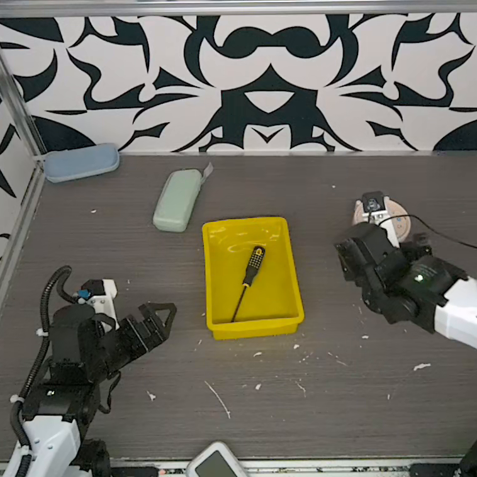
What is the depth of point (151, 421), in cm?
84.4
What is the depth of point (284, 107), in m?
1.172
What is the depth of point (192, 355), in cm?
90.6
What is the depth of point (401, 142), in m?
1.256
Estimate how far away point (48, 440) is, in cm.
54.8
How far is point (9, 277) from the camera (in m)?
1.049
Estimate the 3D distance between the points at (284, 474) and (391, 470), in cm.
17.6
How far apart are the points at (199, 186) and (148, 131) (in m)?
0.220
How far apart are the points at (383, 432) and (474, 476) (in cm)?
17.5
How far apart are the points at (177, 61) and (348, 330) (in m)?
0.688
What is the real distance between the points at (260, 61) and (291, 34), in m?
0.094
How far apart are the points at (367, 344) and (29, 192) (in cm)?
90.7
